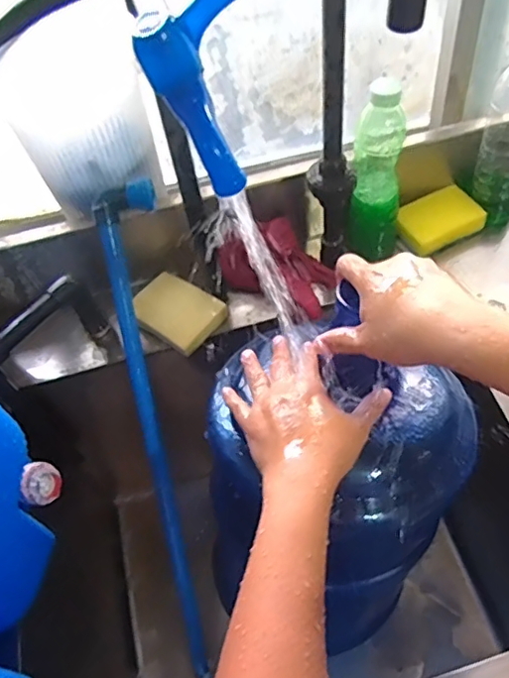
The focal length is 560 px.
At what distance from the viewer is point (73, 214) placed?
71.2cm

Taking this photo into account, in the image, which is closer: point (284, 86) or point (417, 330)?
point (417, 330)

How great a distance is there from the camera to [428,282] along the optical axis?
15.63 inches

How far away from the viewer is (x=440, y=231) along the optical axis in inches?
28.12

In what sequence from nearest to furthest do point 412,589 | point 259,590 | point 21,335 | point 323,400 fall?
point 259,590 < point 323,400 < point 21,335 < point 412,589

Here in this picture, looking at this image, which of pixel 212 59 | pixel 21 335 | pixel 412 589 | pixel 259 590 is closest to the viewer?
pixel 259 590

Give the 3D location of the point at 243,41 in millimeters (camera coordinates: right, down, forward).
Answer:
(-9, -340, 710)

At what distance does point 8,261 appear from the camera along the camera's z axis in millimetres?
685

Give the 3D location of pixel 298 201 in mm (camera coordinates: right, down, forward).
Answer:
(60, -178, 777)

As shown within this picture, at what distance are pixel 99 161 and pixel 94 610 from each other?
0.611 m

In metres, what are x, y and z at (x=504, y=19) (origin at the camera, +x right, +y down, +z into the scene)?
(0.305, -0.382, 0.720)

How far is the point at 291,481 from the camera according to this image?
1.299 ft

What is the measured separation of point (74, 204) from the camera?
2.246ft

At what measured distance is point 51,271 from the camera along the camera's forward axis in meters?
0.704

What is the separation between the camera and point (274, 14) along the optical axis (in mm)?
693

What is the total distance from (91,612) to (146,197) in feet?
1.911

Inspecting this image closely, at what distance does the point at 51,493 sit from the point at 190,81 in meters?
0.390

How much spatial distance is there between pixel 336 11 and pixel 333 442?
34.5 cm

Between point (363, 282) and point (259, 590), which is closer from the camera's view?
point (259, 590)

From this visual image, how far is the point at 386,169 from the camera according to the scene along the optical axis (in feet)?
2.092

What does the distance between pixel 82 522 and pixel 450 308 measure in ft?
2.342

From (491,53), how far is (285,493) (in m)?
0.648

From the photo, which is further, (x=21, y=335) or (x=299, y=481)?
(x=21, y=335)
